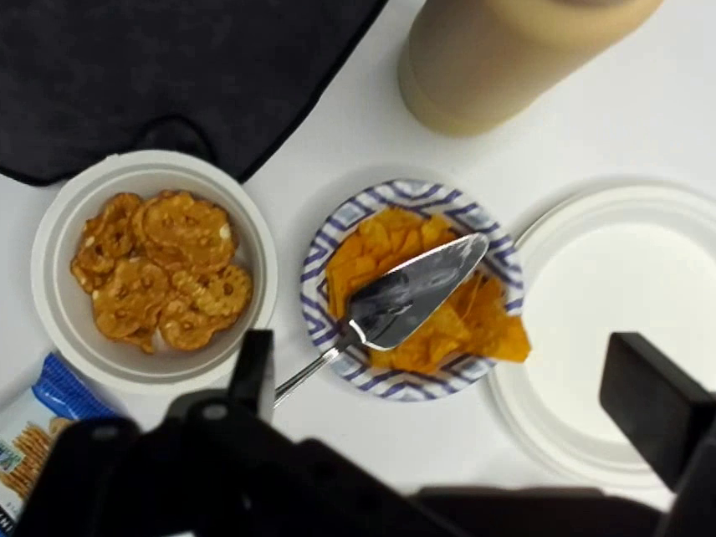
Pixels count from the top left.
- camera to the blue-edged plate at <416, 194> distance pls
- The blue-edged plate at <416, 194> is at a depth of 0.42 m.
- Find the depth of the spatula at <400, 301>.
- The camera's distance to the spatula at <400, 301> comes out to 0.42 m.
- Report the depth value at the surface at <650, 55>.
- The distance between the lens and the surface at <650, 55> is 0.46 m.
